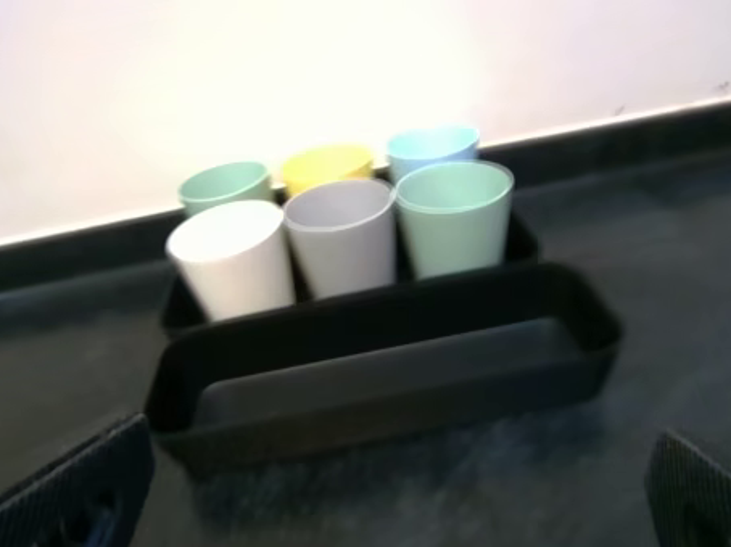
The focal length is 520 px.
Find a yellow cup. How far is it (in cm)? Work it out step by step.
Pixel: (327, 163)
Opposite edges: (282, 177), (372, 155)
Size in the image = √((372 - 282)² + (177 - 155)²) = 93 px
Real size ≈ 8.4 cm
Depth = focal length · real size / size in the image = 520 · 8.4 / 93 = 47.0 cm
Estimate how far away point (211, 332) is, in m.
0.356
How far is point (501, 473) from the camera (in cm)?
28.0
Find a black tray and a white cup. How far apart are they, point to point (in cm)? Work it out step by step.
Black tray: pixel (400, 361), depth ≈ 36.4 cm
White cup: pixel (248, 279), depth ≈ 36.1 cm
Offset in the image plane ≈ 12.0 cm
Depth offset = 36.4 - 36.1 = 0.3 cm
Straight-line distance = √(offset in the image plane² + depth offset²) = √(12.0² + 0.3²) = 12.0 cm
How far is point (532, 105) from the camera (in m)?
0.564
